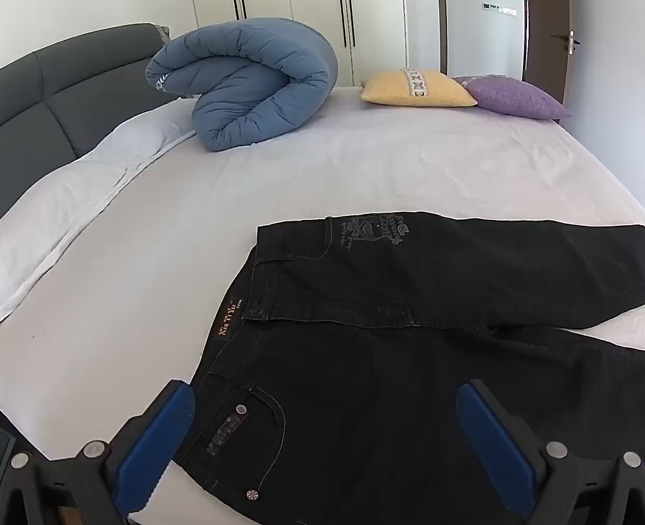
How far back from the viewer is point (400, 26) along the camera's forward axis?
2.190m

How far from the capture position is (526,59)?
2198 millimetres

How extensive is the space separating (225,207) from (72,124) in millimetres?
1227

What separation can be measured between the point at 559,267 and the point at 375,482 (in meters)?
0.359

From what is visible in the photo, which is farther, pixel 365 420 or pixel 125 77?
pixel 125 77

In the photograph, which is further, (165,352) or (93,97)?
(93,97)

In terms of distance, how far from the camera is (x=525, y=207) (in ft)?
1.719

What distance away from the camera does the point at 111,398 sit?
0.331m

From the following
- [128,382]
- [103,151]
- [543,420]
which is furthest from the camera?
[103,151]

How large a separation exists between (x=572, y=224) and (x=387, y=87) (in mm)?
918

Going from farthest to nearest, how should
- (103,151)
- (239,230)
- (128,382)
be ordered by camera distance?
(103,151), (239,230), (128,382)

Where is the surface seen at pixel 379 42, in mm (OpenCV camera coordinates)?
(498, -1965, 2336)

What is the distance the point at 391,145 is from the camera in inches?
30.76

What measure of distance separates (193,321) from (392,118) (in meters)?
0.915

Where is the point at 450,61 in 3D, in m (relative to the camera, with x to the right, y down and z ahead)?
(1.307, -2.095, 2.649)

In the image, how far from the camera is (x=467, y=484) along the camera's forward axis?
0.187 meters

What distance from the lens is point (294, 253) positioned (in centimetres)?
42.9

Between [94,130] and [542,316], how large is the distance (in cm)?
183.7

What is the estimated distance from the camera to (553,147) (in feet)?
2.499

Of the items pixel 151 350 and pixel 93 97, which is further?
pixel 93 97

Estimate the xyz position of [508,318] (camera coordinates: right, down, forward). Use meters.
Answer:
(0.196, 0.056, 0.294)

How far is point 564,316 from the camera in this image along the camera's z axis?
292mm

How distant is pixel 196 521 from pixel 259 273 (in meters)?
0.300
